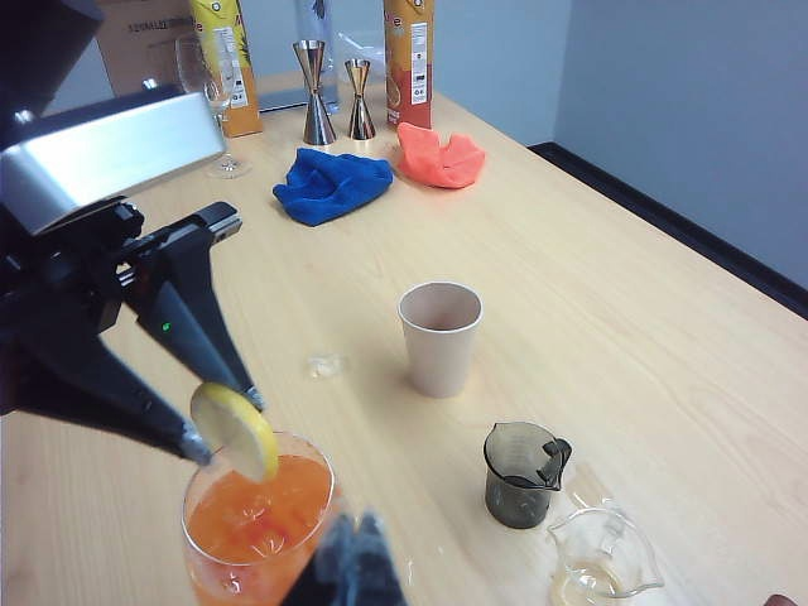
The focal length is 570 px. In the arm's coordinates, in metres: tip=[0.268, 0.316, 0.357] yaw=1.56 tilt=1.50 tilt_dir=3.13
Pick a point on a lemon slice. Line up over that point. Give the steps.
Lemon slice: pixel (237, 433)
Spot straight below the gripper: below the picture
Offset right in the picture: about -0.066 m
Offset up in the picture: about 0.113 m
Picture right, in the arm's axes = (cos(yaw), sin(yaw)) = (cos(1.56), sin(1.56)) = (0.011, 1.000)
Picture up, in the arm's axes = (-sin(yaw), cos(yaw)) = (-1.000, 0.011)
Move = offset right * picture right + offset up * picture up = -0.066 * (0.011, 1.000) + 0.113 * (-1.000, 0.011) = (-0.114, -0.065) m
New position = tip + move = (0.268, 0.316) + (-0.114, -0.065) = (0.154, 0.251) m
Length of the move = sqrt((-0.114)^2 + (-0.065)^2) = 0.131 m
Lined up to begin with (within 0.02 m)? 0.131 >= 0.02, so no
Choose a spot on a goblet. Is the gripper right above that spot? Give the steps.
Goblet: pixel (254, 518)
Spot straight below the gripper: below the picture
Offset right in the picture: about -0.060 m
Offset up in the picture: about 0.096 m
Picture right, in the arm's axes = (cos(yaw), sin(yaw)) = (cos(1.56), sin(1.56)) = (0.011, 1.000)
Picture up, in the arm's axes = (-sin(yaw), cos(yaw)) = (-1.000, 0.011)
Move = offset right * picture right + offset up * picture up = -0.060 * (0.011, 1.000) + 0.096 * (-1.000, 0.011) = (-0.097, -0.059) m
New position = tip + move = (0.268, 0.316) + (-0.097, -0.059) = (0.171, 0.257) m
Length of the move = sqrt((-0.097)^2 + (-0.059)^2) = 0.114 m
Lined up (within 0.02 m)? 0.114 >= 0.02, so no
